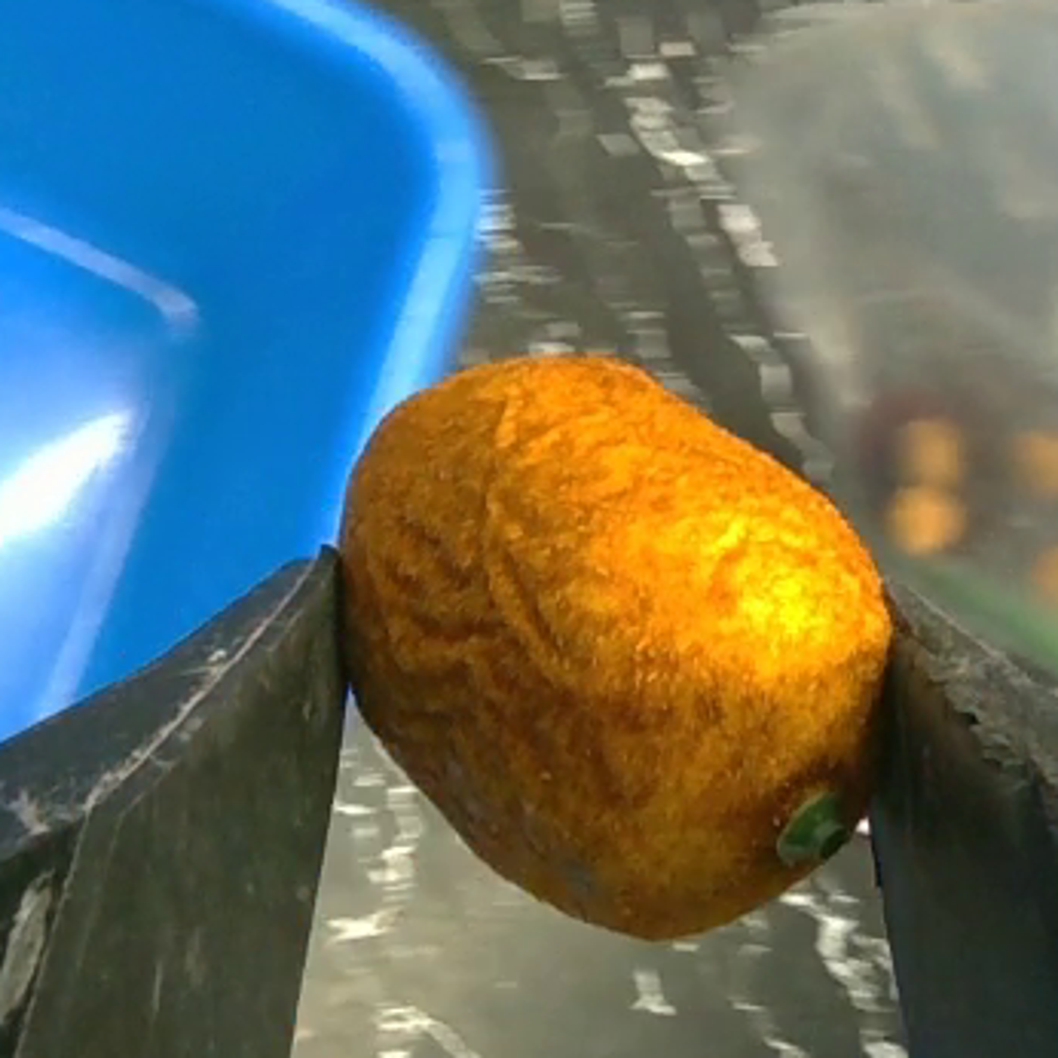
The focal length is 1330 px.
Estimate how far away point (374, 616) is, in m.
0.127
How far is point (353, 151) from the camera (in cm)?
33.7
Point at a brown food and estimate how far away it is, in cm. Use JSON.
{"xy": [616, 610], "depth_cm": 11.1}
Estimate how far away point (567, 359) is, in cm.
13.9
